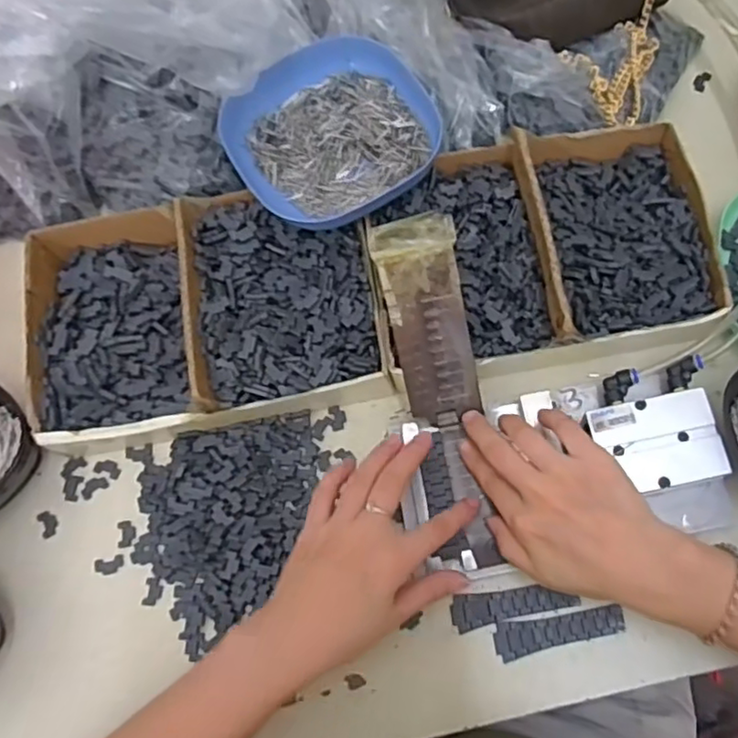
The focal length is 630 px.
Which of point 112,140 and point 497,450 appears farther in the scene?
point 112,140

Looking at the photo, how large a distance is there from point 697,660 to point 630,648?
0.135 feet

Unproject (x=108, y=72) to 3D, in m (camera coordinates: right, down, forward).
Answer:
(-0.186, -0.217, 0.531)

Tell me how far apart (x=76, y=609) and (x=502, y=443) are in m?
0.31

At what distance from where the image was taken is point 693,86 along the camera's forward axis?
1.711 feet

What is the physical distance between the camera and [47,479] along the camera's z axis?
19.14 inches

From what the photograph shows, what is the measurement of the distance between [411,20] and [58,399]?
0.38m

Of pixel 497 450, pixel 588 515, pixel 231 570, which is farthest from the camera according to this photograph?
pixel 231 570

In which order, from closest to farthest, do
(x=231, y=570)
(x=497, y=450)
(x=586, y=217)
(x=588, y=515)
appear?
1. (x=588, y=515)
2. (x=497, y=450)
3. (x=231, y=570)
4. (x=586, y=217)

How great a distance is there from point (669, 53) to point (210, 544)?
1.679 ft

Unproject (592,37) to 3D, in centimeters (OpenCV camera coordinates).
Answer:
(18.4, -26.7, 51.0)

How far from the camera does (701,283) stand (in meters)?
0.42

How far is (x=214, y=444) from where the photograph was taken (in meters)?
0.46

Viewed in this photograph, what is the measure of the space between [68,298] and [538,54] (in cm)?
39.0

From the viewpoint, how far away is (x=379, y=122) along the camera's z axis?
1.582 feet

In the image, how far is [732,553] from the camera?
310mm

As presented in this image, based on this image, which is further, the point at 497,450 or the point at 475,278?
the point at 475,278

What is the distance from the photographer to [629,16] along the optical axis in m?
0.50

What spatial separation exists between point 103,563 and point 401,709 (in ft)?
0.73

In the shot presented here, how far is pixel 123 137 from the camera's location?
0.52 meters

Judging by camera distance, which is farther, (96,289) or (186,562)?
(96,289)

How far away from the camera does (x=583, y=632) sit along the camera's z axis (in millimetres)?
380

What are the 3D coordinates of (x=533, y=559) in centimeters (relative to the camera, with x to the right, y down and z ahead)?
(10.0, 11.5, 35.9)
